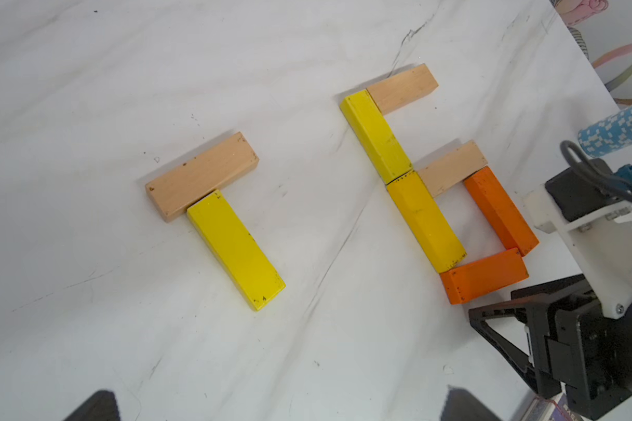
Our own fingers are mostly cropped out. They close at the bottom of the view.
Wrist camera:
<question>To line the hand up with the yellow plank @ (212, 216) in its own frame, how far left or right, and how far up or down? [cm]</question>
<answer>left 5.4 and down 3.5</answer>
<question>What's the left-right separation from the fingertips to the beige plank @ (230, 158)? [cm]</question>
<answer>left 4.3</answer>
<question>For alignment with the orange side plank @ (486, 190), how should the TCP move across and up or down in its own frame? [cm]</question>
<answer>right 20.7 and down 5.2</answer>
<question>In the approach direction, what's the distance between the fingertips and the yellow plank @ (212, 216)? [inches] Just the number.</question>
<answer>7.0</answer>
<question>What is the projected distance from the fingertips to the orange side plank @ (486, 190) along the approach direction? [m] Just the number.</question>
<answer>0.264</answer>
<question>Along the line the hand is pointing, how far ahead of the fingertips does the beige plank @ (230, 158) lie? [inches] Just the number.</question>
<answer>8.4</answer>
